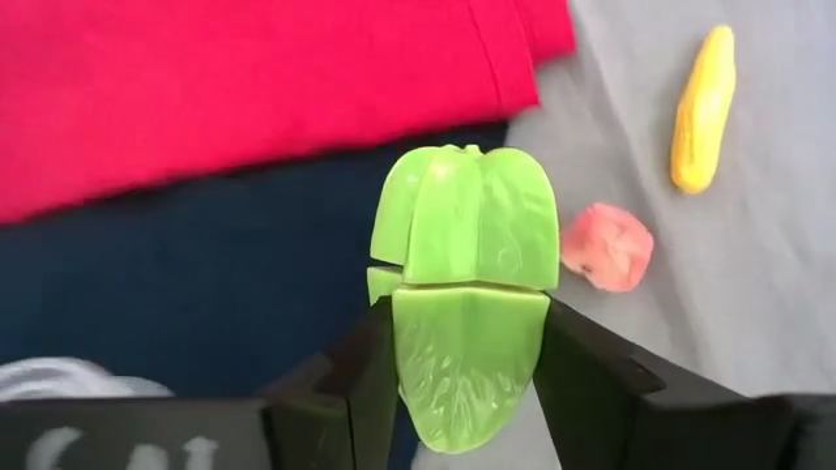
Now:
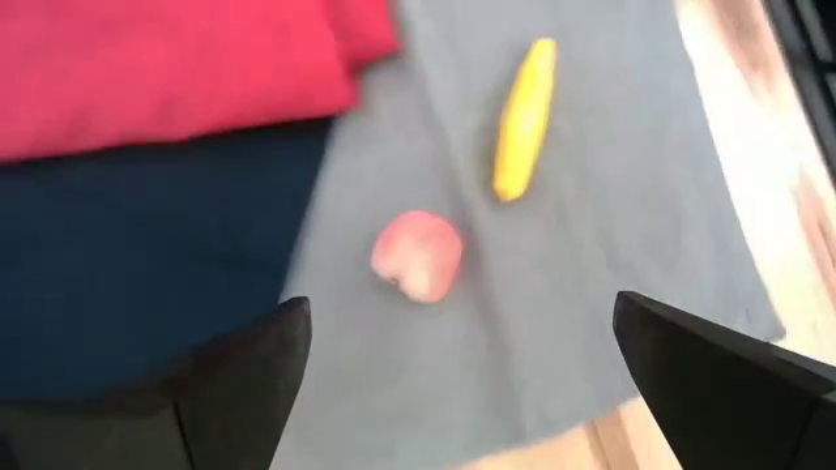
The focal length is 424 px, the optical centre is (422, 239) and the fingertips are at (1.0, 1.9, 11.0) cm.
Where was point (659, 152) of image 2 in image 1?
out of view
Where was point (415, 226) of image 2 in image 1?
[605, 219]
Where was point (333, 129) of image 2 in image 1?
[512, 131]
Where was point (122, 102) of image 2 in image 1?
[328, 111]
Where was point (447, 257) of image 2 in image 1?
[638, 249]
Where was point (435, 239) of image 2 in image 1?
[625, 231]
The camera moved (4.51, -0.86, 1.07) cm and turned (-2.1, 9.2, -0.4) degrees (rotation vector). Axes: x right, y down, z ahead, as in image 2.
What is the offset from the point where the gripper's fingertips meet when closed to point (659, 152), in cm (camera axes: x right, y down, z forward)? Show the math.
Same point in image 1: out of view, so can't triangulate
Depth: about 18.5 cm
Right of the camera = (x - centre x) * depth / focal length = (659 - 422) * 18.5 / 424 = 10.3 cm
Down from the camera = (y - centre y) * depth / focal length = (152 - 239) * 18.5 / 424 = -3.8 cm
Offset = (right, down, depth) - fingertips = (10.3, -3.8, 18.5) - (1.0, 1.9, 11.0) = (9.3, -5.7, 7.5) cm
Between the fingers? no
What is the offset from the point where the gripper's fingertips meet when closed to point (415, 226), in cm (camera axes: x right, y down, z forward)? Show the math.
Same point in image 1: (605, 219)
Lens distortion: small
Without the rotation = (605, 219) rotated by (2.1, -9.2, 0.4) degrees = (529, 206)
Disparity in x = 529 - 415 = 114 px
Pixels from centre = 529 - 422 = 107 px
Depth = (focal length * move right - pixels from centre * move ahead) / disparity = (424 * 4.51 - 107 * 1.07) / 114 = (1912.24 - 114.49) / 114 = 1797.75 / 114 = 15.8 cm
Right of the camera = (x - centre x) * depth / focal length = (415 - 422) * 15.8 / 424 = -0.3 cm
Down from the camera = (y - centre y) * depth / focal length = (226 - 239) * 15.8 / 424 = -0.5 cm
Offset = (right, down, depth) - fingertips = (-0.3, -0.5, 15.8) - (1.0, 1.9, 11.0) = (-1.3, -2.4, 4.8) cm
Between the fingers? no
